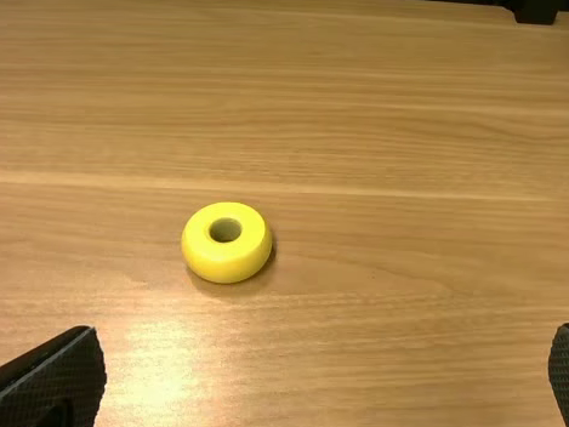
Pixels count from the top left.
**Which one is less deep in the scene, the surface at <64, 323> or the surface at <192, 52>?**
The surface at <64, 323> is closer.

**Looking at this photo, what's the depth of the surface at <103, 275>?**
Its depth is about 26.2 cm.

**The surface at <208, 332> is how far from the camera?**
I'd say 23.8 cm.

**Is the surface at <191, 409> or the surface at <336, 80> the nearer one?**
the surface at <191, 409>

